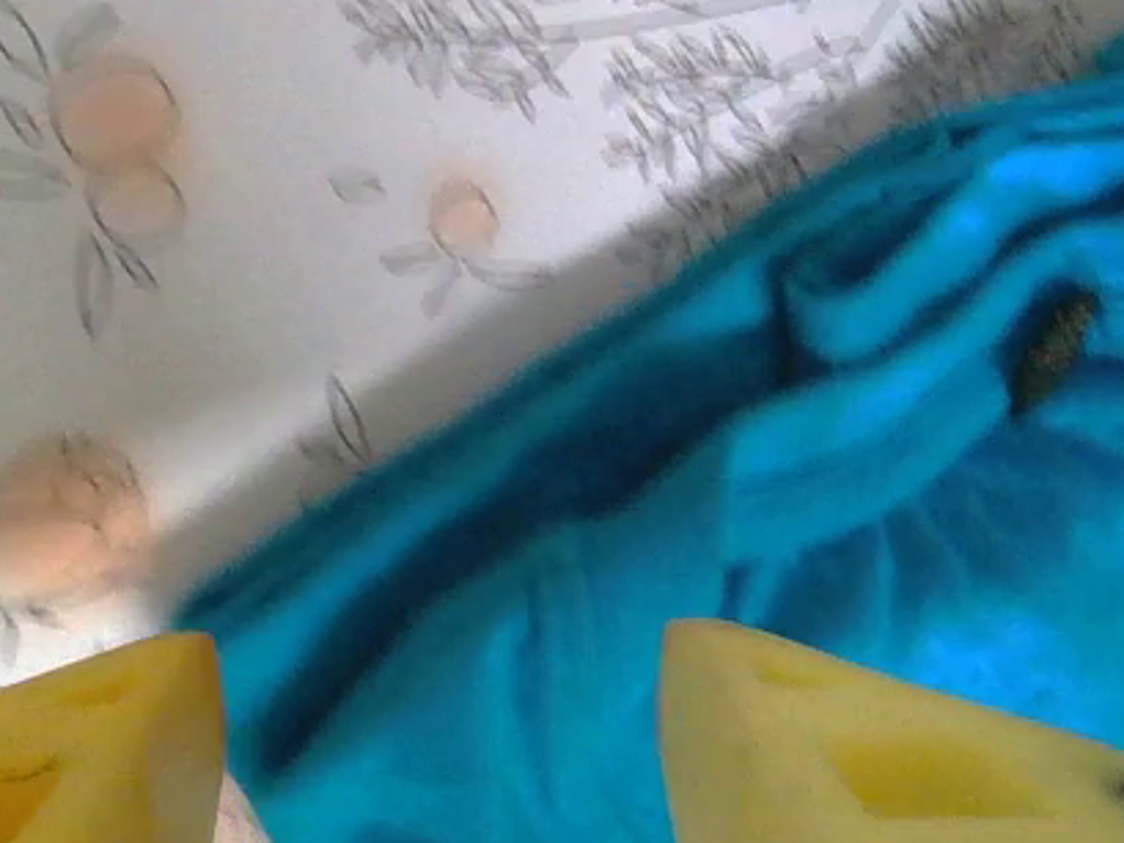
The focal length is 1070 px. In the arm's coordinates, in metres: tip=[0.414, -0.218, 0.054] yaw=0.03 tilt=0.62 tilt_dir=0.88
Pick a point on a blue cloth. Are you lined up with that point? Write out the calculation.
Blue cloth: pixel (787, 451)
Where the gripper would land if lowered straight down: (344, 608)
Offset right in the picture ≈ 0.055 m
Offset up in the picture ≈ 0.013 m
Picture right, in the arm's axes = (cos(yaw), sin(yaw)) = (cos(0.03), sin(0.03)) = (1.000, 0.030)
Picture up, in the arm's axes = (-sin(yaw), cos(yaw)) = (-0.030, 1.000)
Move = offset right × picture right + offset up × picture up = 0.055 × (1.000, 0.030) + 0.013 × (-0.030, 1.000) = (0.055, 0.015) m
Goal = tip + move = (0.414, -0.218) + (0.055, 0.015) = (0.469, -0.203) m
Length of the move = √(0.055² + 0.015²) = 0.057 m
Lined up (within 0.02 m)? 0.057 ≥ 0.02, so no
